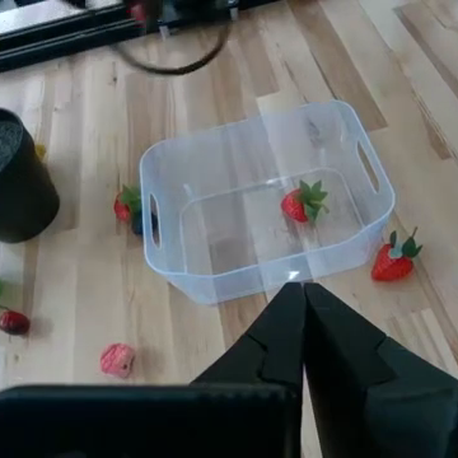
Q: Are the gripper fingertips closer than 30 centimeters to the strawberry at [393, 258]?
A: Yes
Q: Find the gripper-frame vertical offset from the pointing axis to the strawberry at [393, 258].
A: 84 millimeters down
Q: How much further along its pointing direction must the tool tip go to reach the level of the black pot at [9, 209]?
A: 272 millimeters
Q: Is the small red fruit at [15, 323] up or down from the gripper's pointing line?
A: Down
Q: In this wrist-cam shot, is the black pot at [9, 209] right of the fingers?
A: No
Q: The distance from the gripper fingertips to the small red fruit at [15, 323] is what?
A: 353 millimeters
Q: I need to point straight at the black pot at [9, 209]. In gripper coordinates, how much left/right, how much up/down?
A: 258 millimeters left, 55 millimeters down
